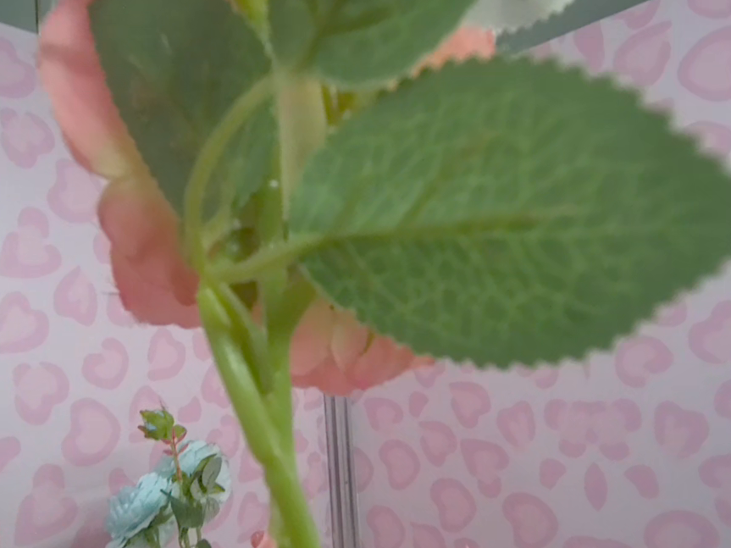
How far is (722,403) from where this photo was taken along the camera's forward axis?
2.077 feet

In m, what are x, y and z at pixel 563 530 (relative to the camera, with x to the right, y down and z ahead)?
(0.242, 0.302, 0.717)

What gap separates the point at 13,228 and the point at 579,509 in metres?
0.72

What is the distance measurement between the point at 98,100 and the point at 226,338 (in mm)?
35

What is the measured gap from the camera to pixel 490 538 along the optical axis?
30.39 inches

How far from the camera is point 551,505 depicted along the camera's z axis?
727 millimetres

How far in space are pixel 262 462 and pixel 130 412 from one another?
64.8cm

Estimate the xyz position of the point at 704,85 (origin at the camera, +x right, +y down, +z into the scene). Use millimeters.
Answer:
(351, -182, 665)

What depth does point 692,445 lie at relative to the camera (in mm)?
646

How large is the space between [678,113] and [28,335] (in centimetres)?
73.8

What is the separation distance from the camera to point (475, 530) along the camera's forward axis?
2.565 feet

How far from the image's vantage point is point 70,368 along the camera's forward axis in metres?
0.60

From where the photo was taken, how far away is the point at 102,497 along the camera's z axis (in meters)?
0.61

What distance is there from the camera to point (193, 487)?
48.2 cm

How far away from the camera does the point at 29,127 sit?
604mm

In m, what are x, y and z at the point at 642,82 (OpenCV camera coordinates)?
(0.304, -0.197, 0.699)
